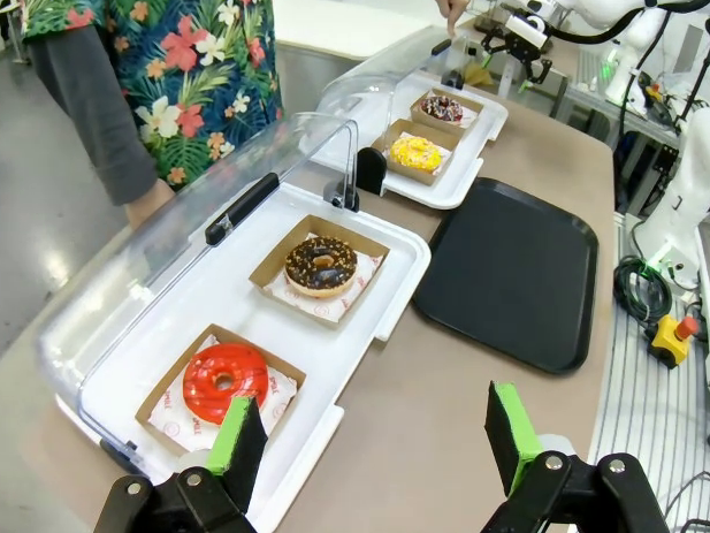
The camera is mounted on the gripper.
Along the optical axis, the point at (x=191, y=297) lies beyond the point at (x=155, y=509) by 42.8 centimeters.
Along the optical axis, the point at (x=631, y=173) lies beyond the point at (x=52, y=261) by 46.6 centimeters.
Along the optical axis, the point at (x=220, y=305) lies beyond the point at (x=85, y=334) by 23.2 centimeters.
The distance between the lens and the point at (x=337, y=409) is 41.5 centimeters.
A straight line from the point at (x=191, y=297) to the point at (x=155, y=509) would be 45.8 centimeters long.
